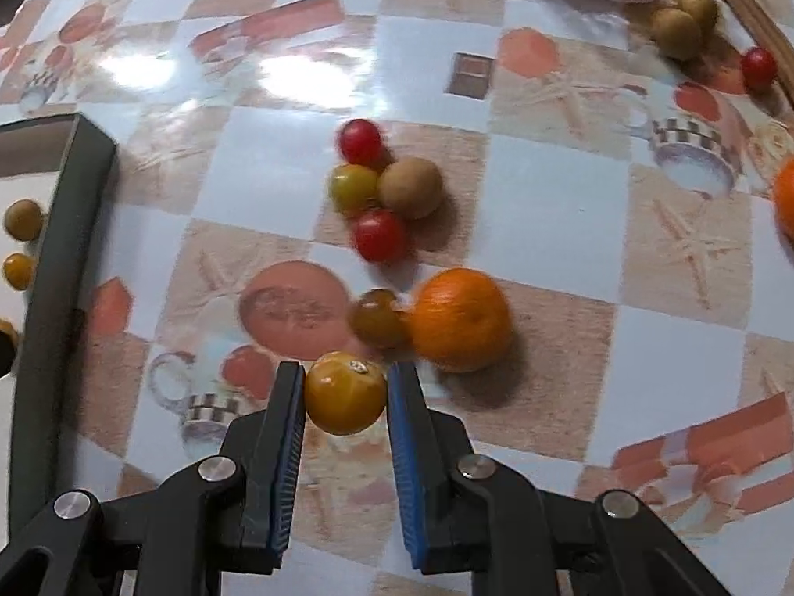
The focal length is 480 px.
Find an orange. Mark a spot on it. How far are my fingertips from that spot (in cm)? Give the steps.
Where the fingertips would meet: pixel (347, 389), depth ≈ 12.9 cm
Orange: pixel (461, 317), depth ≈ 15.7 cm
Ahead = object depth − fingertip depth = 15.7 − 12.9 = 2.8 cm
Right of the fingertips ≈ 3.8 cm
Down from the fingertips ≈ -1.6 cm
Total distance = √(ahead² + right² + down²) = √(2.8² + 3.8² + (-1.6)²) = 5.0 cm
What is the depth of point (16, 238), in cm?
24.6
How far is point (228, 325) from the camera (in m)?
0.212
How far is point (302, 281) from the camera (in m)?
0.208
